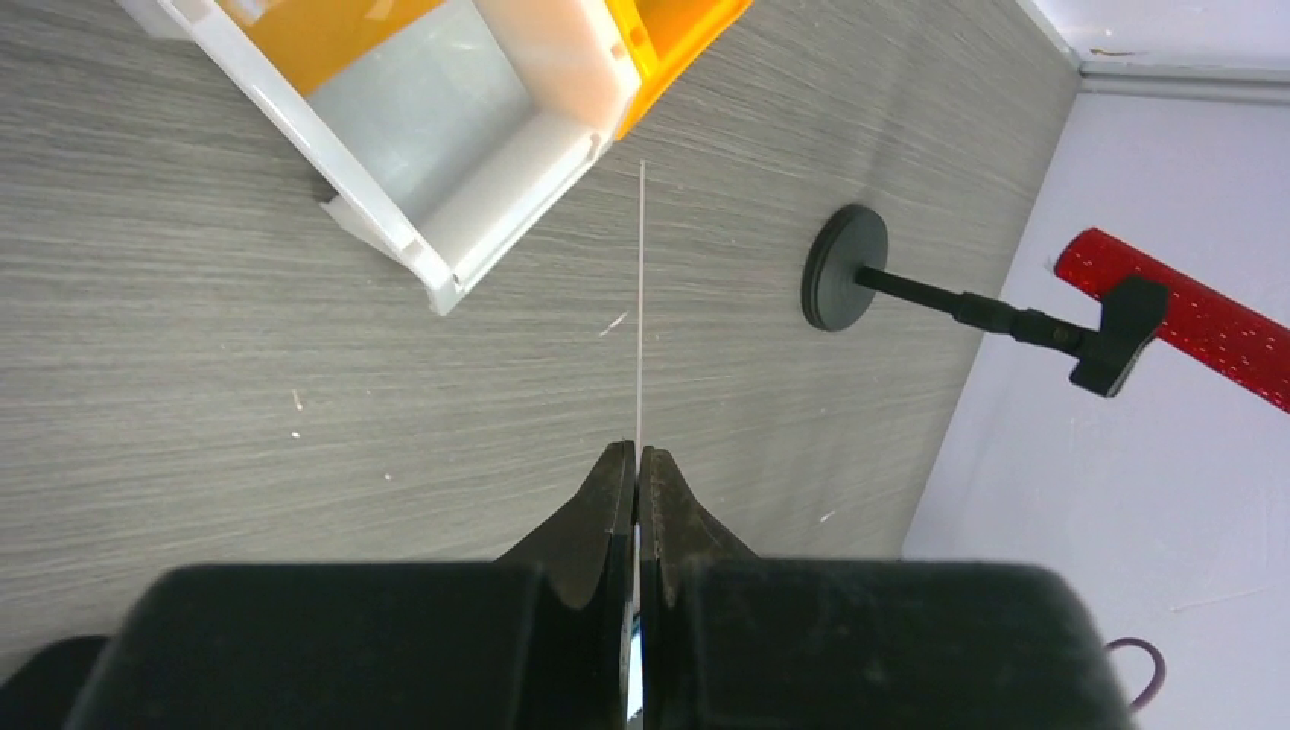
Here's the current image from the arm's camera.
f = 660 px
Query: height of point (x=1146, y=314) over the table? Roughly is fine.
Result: 23 centimetres.
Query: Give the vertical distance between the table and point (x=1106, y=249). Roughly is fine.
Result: 19 centimetres.
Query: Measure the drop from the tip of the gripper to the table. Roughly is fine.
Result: 21 centimetres.
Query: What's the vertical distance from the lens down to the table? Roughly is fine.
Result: 30 centimetres.
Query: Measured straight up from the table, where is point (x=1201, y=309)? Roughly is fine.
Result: 25 centimetres.
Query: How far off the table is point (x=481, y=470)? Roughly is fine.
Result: 0 centimetres.
